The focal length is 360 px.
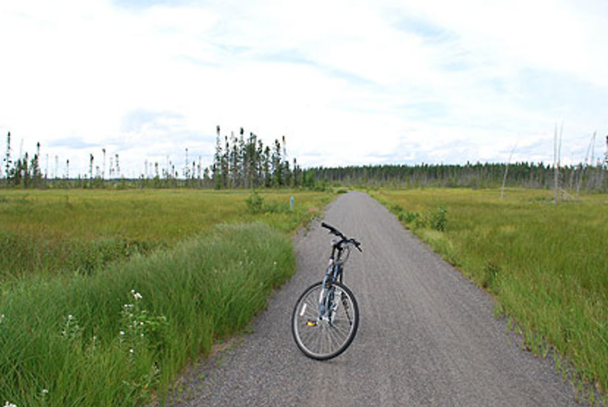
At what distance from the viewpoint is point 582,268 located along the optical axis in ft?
23.7

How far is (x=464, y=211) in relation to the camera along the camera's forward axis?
2518cm

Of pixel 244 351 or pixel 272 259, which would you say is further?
pixel 272 259

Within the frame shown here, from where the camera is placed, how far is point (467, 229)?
14960mm

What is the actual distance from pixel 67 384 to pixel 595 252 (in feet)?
34.7

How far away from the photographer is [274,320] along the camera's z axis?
17.6ft

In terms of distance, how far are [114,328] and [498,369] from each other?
4341 mm

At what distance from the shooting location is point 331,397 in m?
3.38

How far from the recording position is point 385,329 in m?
5.10

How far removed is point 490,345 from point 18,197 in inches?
1549

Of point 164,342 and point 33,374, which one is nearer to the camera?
point 33,374

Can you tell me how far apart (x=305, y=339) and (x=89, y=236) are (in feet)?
35.9

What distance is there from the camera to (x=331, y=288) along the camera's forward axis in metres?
4.56

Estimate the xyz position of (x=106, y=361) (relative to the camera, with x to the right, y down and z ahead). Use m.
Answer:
(-1.67, 1.33, 3.06)

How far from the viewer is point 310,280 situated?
773 centimetres

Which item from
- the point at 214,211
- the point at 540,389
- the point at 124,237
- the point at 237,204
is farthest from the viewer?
the point at 237,204

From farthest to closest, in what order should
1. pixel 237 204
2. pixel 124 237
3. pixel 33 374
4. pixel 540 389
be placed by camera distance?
pixel 237 204
pixel 124 237
pixel 540 389
pixel 33 374

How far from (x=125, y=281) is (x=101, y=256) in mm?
4140

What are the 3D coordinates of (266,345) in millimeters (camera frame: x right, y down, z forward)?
(-469, 1778, 4498)

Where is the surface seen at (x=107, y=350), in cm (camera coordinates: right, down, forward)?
(-177, 133, 326)

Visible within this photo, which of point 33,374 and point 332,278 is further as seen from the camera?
point 332,278

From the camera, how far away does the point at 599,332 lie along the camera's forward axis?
13.9 feet

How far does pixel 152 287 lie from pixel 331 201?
39354 mm
